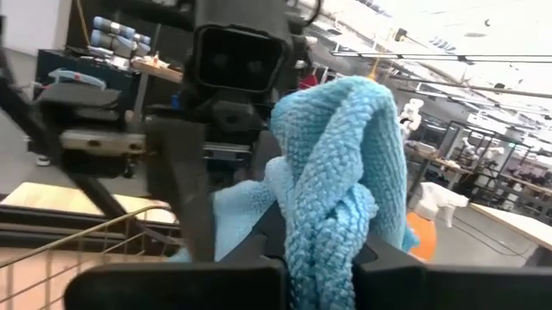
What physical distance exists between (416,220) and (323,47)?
465.1cm

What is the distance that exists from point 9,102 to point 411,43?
5.092 meters

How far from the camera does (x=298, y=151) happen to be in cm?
8.4

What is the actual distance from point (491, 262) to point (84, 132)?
403.9 cm

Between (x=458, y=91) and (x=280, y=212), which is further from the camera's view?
(x=458, y=91)

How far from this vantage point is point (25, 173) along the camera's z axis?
6.100 feet

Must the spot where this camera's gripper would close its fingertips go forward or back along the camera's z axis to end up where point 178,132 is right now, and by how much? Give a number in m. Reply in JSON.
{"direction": "forward", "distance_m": 0.032}

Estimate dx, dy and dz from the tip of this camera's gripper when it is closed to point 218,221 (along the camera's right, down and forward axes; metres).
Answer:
(-0.036, 0.010, 0.011)

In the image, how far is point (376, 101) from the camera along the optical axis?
0.080 m

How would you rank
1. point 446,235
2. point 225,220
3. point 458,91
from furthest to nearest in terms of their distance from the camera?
1. point 458,91
2. point 446,235
3. point 225,220

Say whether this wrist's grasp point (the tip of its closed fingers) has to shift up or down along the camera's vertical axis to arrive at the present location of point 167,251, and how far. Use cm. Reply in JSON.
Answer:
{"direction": "down", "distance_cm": 13.7}

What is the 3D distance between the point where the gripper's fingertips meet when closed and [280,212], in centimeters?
2.5

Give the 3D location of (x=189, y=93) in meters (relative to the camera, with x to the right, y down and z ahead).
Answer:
(-0.049, -0.035, 0.154)

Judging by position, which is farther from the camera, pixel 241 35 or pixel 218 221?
pixel 241 35

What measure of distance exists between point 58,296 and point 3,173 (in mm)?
2094

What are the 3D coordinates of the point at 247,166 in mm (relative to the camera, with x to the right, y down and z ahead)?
(-18, 6, 162)

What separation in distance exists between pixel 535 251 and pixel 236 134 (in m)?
2.328

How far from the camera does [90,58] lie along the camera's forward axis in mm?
2120

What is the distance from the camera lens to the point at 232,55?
0.152 metres

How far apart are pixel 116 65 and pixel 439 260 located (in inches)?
135.50

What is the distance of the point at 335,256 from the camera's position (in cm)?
6.1

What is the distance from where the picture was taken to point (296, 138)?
0.275ft

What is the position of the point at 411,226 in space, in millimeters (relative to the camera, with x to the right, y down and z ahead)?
(232, 121, 482)

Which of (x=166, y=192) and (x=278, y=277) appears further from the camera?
(x=166, y=192)

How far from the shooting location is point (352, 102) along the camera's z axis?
7.9 cm

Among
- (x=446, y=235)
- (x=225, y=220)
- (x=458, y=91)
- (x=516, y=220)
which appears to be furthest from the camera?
(x=458, y=91)

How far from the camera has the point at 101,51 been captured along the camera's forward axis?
212.5 centimetres
